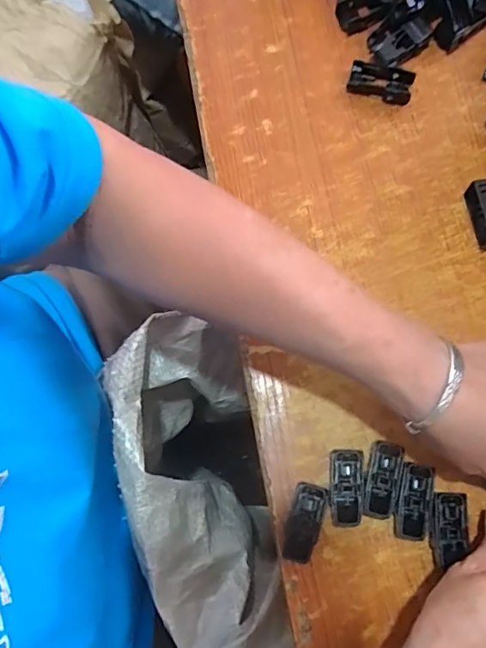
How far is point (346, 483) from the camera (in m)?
0.324
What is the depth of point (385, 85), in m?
0.400
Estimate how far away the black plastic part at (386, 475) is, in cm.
33.6
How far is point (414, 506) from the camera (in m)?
0.325
